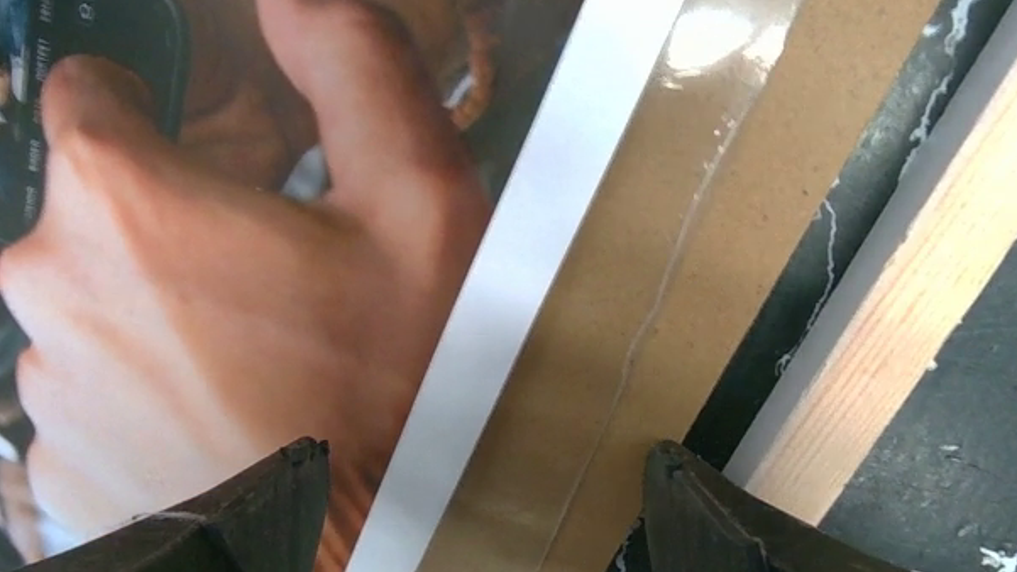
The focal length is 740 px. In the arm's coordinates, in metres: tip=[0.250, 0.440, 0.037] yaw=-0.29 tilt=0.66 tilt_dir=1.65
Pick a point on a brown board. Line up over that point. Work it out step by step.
Brown board: at (647, 346)
Where the gripper would land: (493, 441)
Gap right in the picture ≈ 0.032 m
Gap up in the picture ≈ 0.023 m
Picture right, in the arm's axes = (cos(yaw), sin(yaw)) = (cos(-0.29), sin(-0.29)) = (0.958, -0.286)
Picture up, in the arm's axes = (-sin(yaw), cos(yaw)) = (0.286, 0.958)
Move = gap right × picture right + gap up × picture up = 0.032 × (0.958, -0.286) + 0.023 × (0.286, 0.958) = (0.037, 0.013) m
New position = tip + move = (0.250, 0.440) + (0.037, 0.013) = (0.287, 0.453) m
Length of the move = √(0.037² + 0.013²) = 0.039 m
Lined up before moving (within 0.02 m)? 0.039 ≥ 0.02, so no
